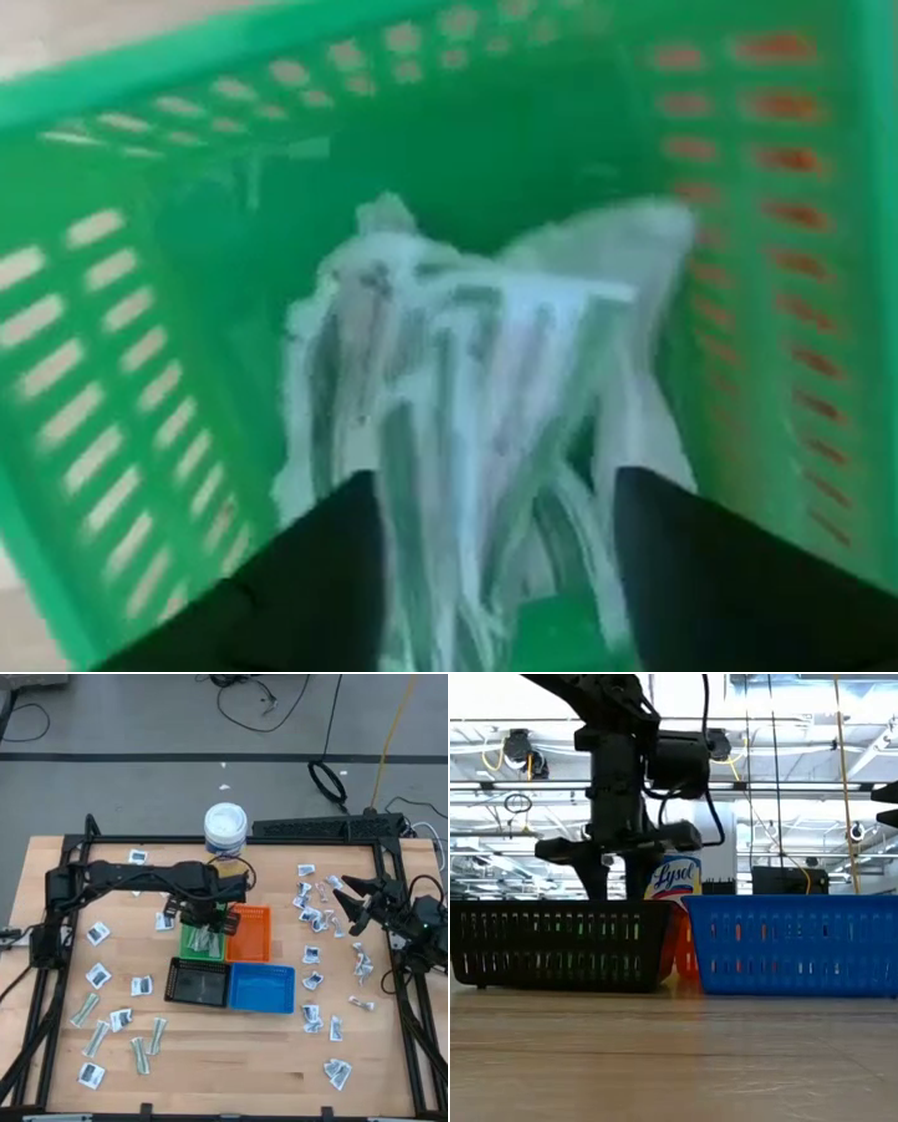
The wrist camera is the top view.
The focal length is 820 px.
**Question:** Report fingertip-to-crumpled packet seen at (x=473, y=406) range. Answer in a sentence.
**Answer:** The gap is 13 millimeters.

